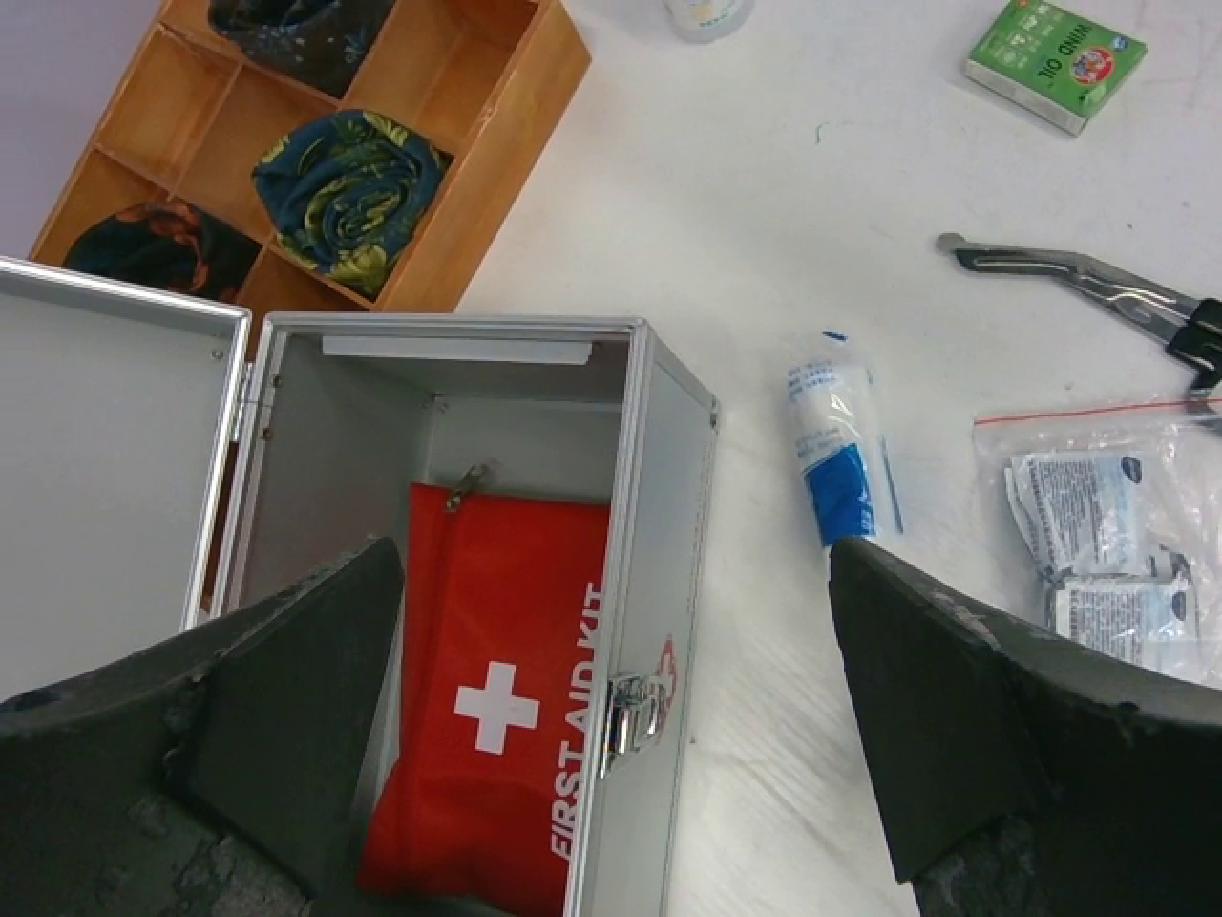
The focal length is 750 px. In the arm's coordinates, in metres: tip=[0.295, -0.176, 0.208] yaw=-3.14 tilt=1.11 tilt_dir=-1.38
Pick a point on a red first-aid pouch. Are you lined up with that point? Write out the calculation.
Red first-aid pouch: at (478, 807)
Spot straight below the gripper: (769, 581)
Error right in the picture ~ -0.119 m
Error up in the picture ~ -0.092 m
Picture right, in the arm's axes = (cos(yaw), sin(yaw)) = (cos(-3.14), sin(-3.14)) = (-1.000, -0.002)
Picture up, in the arm's axes = (-sin(yaw), cos(yaw)) = (0.002, -1.000)
Move = error right * picture right + error up * picture up = -0.119 * (-1.000, -0.002) + (-0.092) * (0.002, -1.000) = (0.119, 0.092) m
New position = tip + move = (0.295, -0.176) + (0.119, 0.092) = (0.414, -0.084) m
Distance to move = sqrt(0.119**2 + 0.092**2) = 0.150 m
Lined up (within 0.02 m)? 0.150 >= 0.02, so no
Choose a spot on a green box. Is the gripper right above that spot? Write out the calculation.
Green box: at (1054, 62)
Spot straight below the gripper: (769, 581)
Error right in the picture ~ 0.129 m
Error up in the picture ~ 0.205 m
Picture right, in the arm's axes = (cos(yaw), sin(yaw)) = (cos(-3.14), sin(-3.14)) = (-1.000, -0.002)
Picture up, in the arm's axes = (-sin(yaw), cos(yaw)) = (0.002, -1.000)
Move = error right * picture right + error up * picture up = 0.129 * (-1.000, -0.002) + 0.205 * (0.002, -1.000) = (-0.129, -0.205) m
New position = tip + move = (0.295, -0.176) + (-0.129, -0.205) = (0.166, -0.381) m
Distance to move = sqrt((-0.129)**2 + (-0.205)**2) = 0.242 m
Lined up (within 0.02 m)? 0.242 >= 0.02, so no
